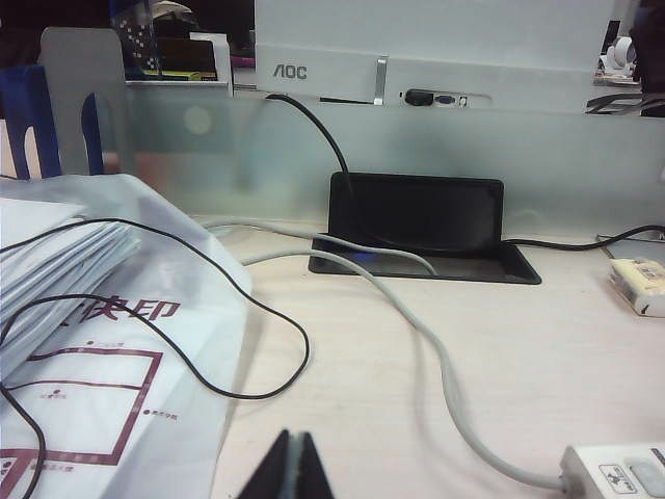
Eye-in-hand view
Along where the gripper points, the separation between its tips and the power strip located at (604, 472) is 0.103 m.
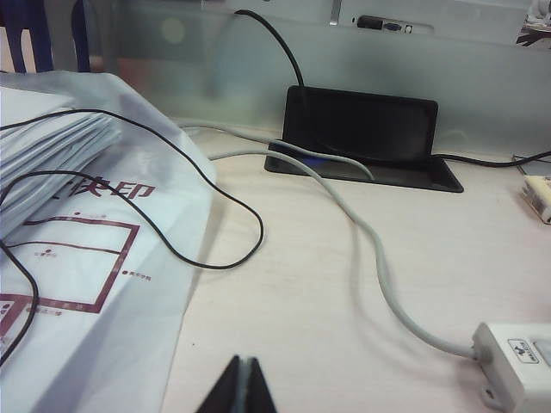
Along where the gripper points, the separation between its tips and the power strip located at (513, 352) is 0.108 m.
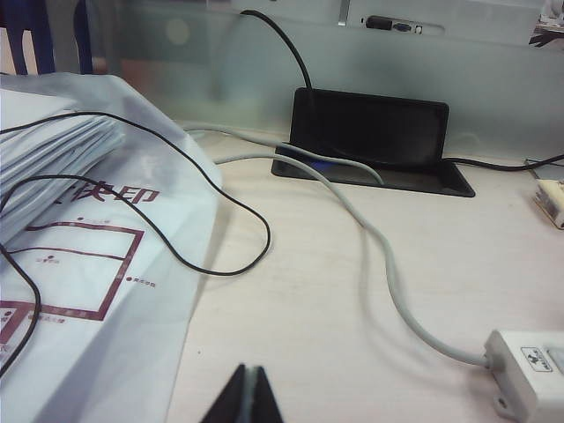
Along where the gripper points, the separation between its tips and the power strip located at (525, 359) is 0.109 m.
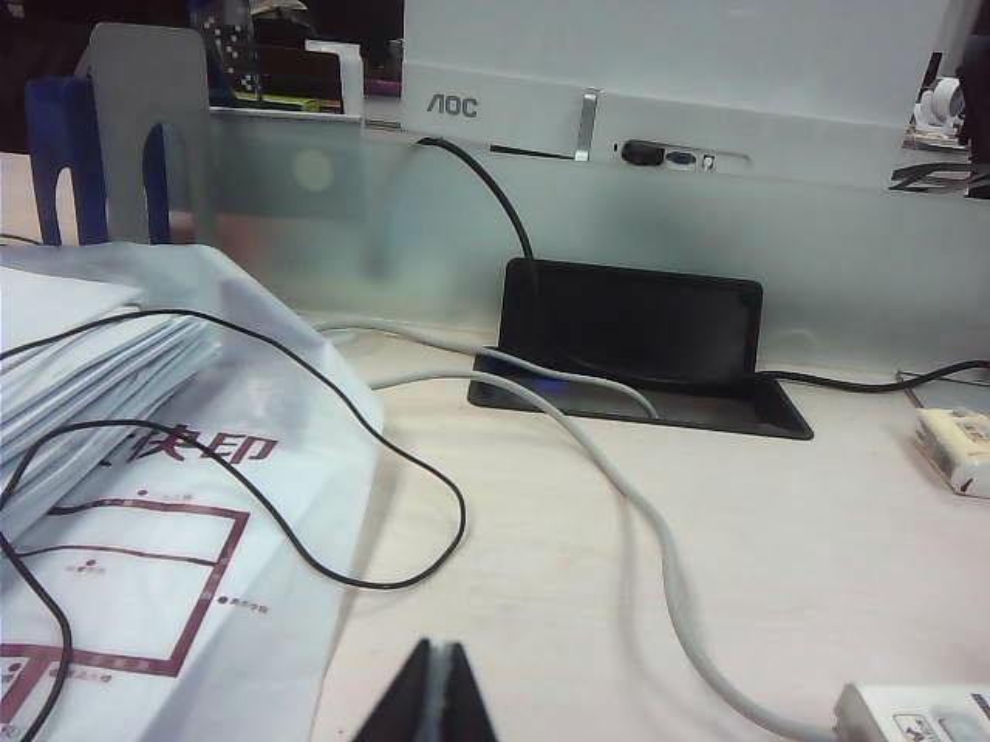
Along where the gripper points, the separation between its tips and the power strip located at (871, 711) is 0.104 m.
